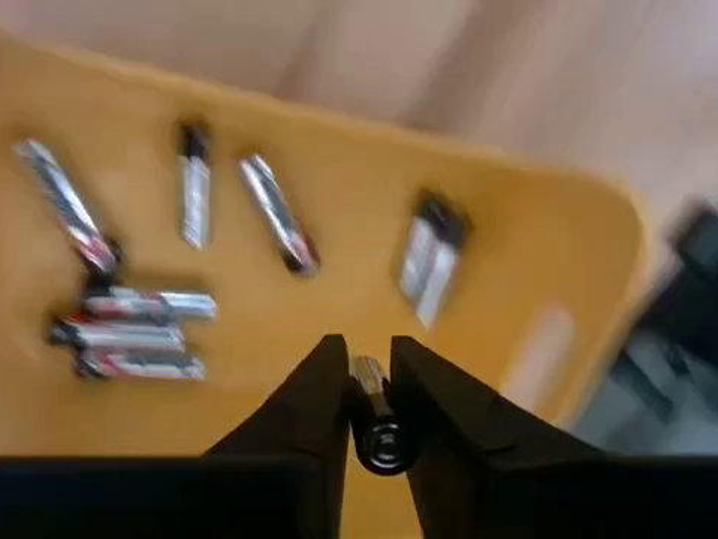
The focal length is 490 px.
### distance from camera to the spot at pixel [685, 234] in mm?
I'd estimate 258 millimetres.

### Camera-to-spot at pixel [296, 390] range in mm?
Depth: 76 millimetres.

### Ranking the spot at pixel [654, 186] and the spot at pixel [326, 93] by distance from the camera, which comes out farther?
My answer is the spot at pixel [654, 186].

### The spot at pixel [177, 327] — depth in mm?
182 millimetres.

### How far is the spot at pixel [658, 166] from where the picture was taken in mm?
Maybe 240 millimetres.

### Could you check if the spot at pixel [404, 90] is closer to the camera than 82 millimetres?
No.

